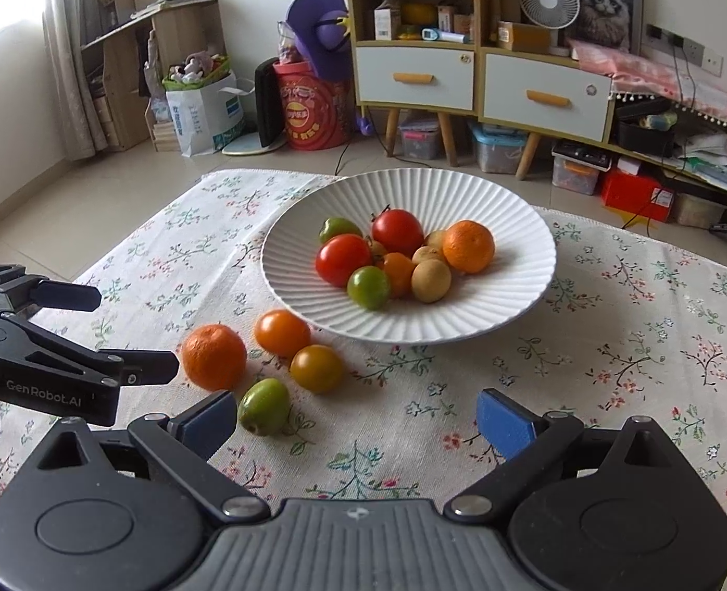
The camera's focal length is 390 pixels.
* **pixel x=287, y=352 distance from lens:** 24 cm.
* **pixel x=466, y=135 camera depth:** 117 cm.
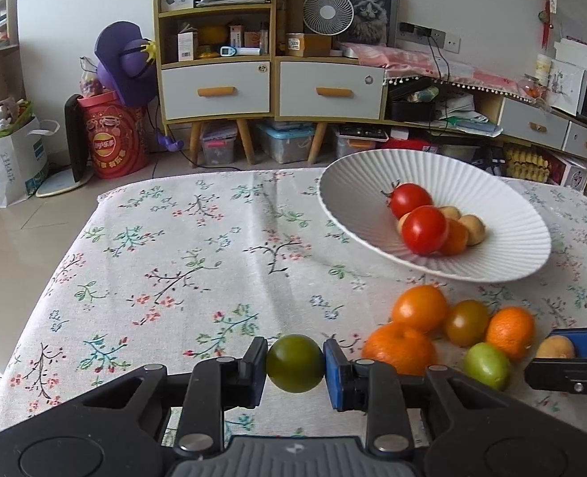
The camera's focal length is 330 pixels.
* **pixel x=320, y=281 distance from lens:** 23 cm.
* **pixel x=473, y=115 camera depth:** 114 cm.
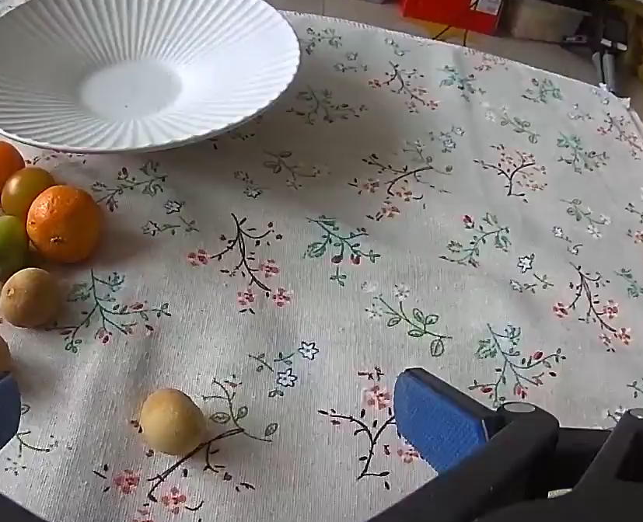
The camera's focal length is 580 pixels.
* **pixel x=597, y=440 distance from lens:** 9 cm.
* **pixel x=122, y=230 camera depth:** 28 cm.
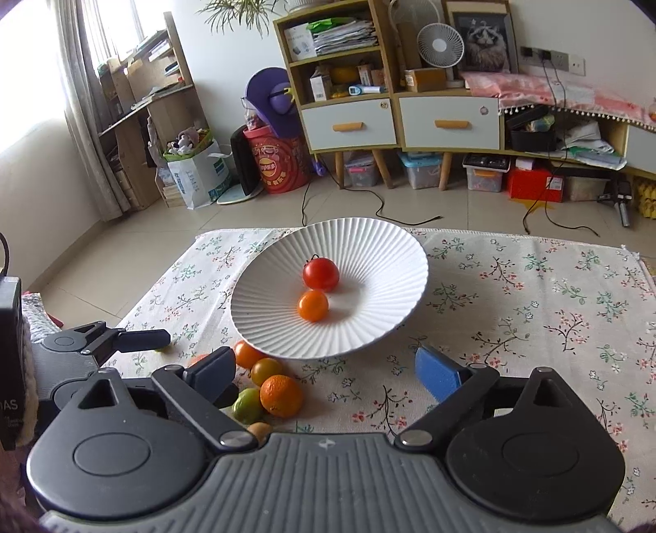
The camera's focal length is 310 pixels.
* **pixel x=382, y=76 distance from lens:** 100 cm.
* **pixel x=155, y=61 camera depth:** 142 cm.
